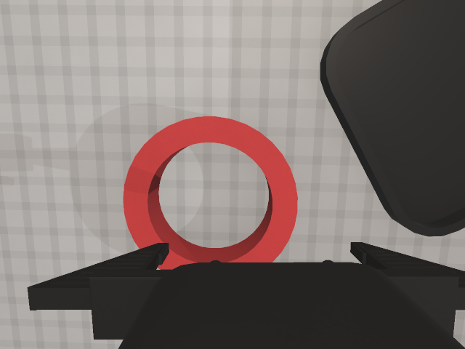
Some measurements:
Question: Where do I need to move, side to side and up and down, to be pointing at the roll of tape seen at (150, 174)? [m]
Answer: left 0.062, up 0.031

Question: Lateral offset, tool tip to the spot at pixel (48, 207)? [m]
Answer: left 0.144

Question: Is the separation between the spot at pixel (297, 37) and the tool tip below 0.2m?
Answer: yes

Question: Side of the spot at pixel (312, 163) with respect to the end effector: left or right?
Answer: right

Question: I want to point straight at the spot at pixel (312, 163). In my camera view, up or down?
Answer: up

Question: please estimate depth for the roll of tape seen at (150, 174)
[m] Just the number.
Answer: 0.170

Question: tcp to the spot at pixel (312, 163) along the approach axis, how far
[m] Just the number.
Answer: 0.059

